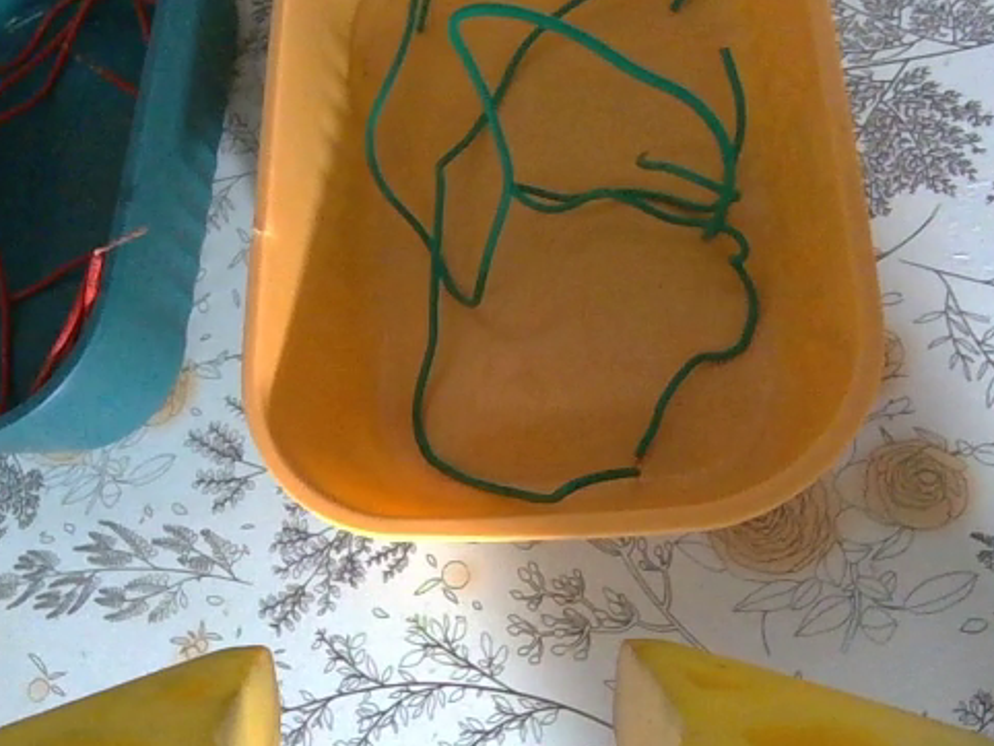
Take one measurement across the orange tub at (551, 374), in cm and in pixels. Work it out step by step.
Physical size ≈ 16.3 cm
Edges: (258, 211), (865, 211)
Apparent size = 865 − 258 = 607 px
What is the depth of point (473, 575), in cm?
25.7
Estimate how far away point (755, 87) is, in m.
0.267
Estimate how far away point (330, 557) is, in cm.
27.2
